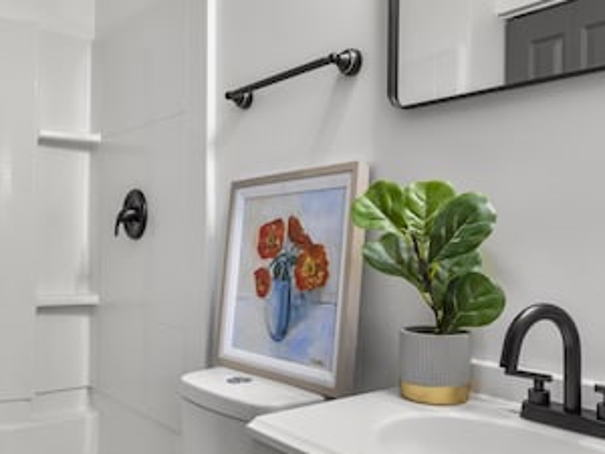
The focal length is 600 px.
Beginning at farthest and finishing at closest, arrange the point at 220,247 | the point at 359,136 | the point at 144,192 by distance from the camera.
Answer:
the point at 144,192, the point at 220,247, the point at 359,136

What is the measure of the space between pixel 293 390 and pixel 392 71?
0.69 m

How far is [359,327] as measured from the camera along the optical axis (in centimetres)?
131

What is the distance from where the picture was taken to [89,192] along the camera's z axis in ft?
7.65

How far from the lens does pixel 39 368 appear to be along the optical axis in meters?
2.18

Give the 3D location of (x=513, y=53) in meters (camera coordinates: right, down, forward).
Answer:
(0.35, -0.29, 1.04)

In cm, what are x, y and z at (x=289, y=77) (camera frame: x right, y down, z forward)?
(-3, -36, 145)

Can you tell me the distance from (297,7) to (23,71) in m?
1.15

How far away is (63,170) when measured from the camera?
2.27 meters

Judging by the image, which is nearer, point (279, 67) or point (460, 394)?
point (460, 394)

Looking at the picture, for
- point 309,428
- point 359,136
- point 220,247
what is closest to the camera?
point 309,428

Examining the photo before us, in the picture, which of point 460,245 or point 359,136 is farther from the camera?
point 359,136

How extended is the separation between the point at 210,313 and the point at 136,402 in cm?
56

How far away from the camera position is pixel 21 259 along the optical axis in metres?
2.09

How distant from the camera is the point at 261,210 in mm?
1523

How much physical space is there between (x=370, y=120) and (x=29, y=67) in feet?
4.65

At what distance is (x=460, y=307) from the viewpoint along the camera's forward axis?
3.45ft

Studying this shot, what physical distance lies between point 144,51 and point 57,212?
2.34 ft

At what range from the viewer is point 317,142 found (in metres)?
1.42

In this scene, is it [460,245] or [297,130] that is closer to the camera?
[460,245]

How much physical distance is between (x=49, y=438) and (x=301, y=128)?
5.01ft

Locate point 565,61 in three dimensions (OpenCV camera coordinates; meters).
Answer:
(0.41, -0.26, 0.98)

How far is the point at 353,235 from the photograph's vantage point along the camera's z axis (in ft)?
4.15
